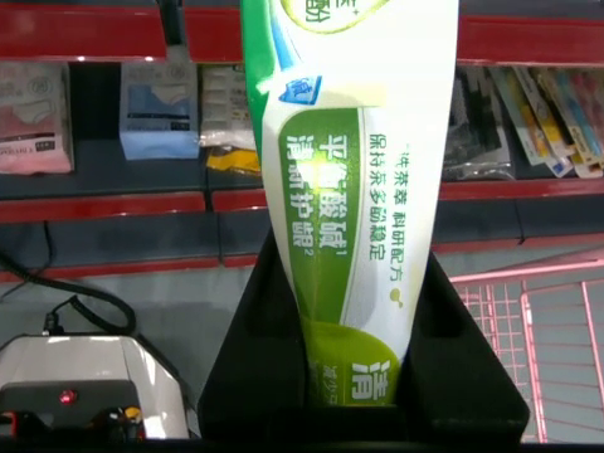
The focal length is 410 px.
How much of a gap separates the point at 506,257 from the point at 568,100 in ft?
1.923

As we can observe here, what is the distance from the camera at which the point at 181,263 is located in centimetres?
107.0

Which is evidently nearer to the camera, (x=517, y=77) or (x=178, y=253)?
(x=517, y=77)

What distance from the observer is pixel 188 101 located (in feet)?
2.236

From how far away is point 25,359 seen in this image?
2.901 ft

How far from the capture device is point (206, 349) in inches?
43.76

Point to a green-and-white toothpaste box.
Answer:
[350, 188]

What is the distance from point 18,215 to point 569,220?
4.437 feet

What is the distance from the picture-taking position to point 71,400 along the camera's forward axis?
2.808ft

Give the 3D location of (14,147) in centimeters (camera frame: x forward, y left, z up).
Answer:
(62.6, 44.1, 12.0)

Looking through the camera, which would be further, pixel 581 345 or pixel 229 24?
pixel 581 345

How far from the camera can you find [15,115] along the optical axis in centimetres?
63.4

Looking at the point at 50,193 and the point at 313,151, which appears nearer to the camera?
the point at 313,151

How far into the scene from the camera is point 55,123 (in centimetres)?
64.0

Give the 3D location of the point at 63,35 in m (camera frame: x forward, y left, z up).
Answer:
(0.288, 0.168, 0.134)

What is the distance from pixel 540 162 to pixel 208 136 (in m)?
0.616

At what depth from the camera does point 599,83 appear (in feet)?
2.718

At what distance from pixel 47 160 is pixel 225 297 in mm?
610
